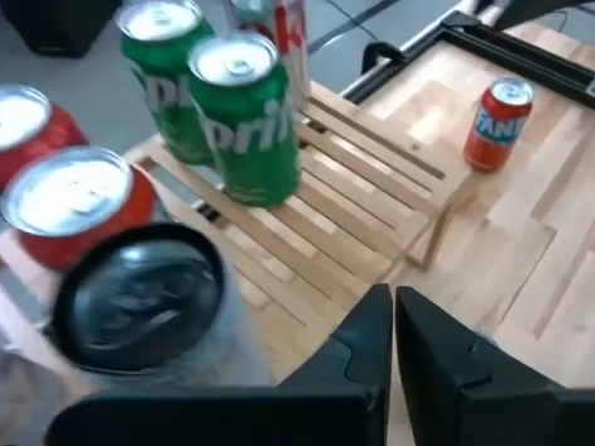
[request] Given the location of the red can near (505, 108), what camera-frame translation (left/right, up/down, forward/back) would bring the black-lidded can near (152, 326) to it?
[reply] 247 millimeters to the right; 181 millimeters up; 381 millimeters forward
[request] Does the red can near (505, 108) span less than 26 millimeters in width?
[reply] no
